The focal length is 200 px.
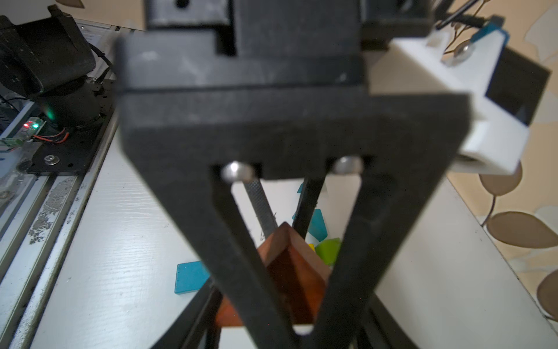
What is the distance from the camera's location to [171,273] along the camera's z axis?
24.3 cm

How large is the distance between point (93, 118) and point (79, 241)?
0.187m

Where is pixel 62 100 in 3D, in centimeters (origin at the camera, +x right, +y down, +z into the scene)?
(-31.0, -9.2, 27.3)

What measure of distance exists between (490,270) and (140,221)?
0.599 meters

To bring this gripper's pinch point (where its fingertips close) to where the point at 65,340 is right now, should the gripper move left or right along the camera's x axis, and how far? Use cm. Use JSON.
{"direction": "left", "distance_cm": 21.6}

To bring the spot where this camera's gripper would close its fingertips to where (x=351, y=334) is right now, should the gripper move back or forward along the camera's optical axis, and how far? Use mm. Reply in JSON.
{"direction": "back", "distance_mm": 38}

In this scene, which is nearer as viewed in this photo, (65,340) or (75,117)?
(65,340)

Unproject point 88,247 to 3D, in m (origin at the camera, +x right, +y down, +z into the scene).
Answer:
(-0.238, 0.087, 0.237)

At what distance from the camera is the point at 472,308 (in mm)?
315

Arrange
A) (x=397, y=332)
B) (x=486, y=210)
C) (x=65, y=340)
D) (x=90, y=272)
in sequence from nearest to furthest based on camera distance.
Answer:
1. (x=397, y=332)
2. (x=65, y=340)
3. (x=90, y=272)
4. (x=486, y=210)

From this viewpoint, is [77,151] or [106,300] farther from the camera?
[77,151]

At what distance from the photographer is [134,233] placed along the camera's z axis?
257 millimetres

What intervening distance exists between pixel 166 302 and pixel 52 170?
0.765 feet

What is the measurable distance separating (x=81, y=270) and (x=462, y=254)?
23.14 inches

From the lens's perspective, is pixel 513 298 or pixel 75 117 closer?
pixel 75 117

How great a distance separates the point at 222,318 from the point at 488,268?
0.513m

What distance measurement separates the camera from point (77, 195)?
0.870 ft

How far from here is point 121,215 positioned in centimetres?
26.5

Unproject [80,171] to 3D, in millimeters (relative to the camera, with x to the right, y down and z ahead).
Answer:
(-289, 0, 278)

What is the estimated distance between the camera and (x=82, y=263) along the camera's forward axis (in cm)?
22.8

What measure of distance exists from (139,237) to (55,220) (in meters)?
0.099

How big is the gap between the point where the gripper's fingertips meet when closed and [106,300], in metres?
0.245

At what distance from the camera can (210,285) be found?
8.2 centimetres

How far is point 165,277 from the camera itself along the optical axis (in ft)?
0.786

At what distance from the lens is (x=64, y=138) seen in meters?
0.293

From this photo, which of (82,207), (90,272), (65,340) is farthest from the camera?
(82,207)

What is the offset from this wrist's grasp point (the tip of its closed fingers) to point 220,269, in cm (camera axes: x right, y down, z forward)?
(-1.6, -2.9, -4.8)
